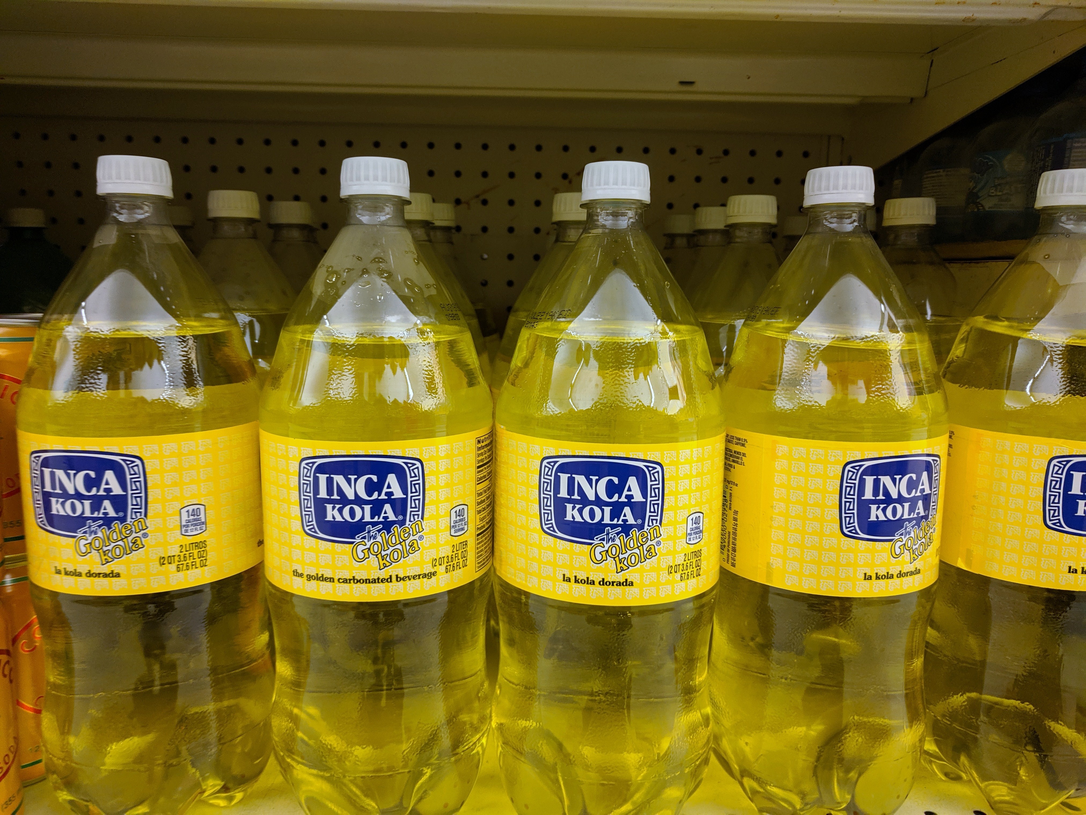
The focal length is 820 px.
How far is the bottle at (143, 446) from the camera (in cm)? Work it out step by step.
Edges: (123, 157), (156, 813)
True size ≈ 32.4 cm
Size in pixels = sqrt((156 - 123)^2 + (813 - 157)^2) = 657 px
Depth = focal length * true size / size in pixels = 820 * 32.4 / 657 = 40.4 cm
